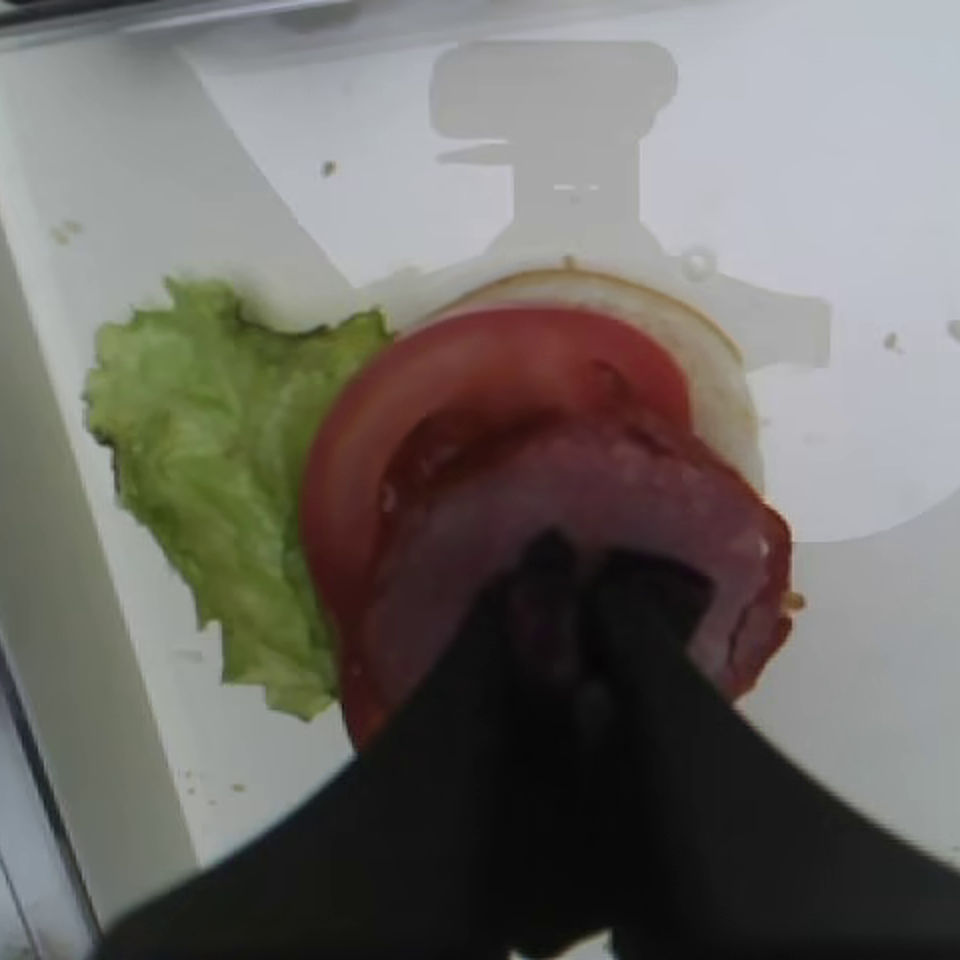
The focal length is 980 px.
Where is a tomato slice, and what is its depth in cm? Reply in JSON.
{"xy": [489, 371], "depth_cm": 14.0}
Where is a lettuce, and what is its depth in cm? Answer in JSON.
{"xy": [209, 401], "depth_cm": 16.5}
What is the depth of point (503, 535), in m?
0.135
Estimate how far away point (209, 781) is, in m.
0.202
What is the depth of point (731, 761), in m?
0.078
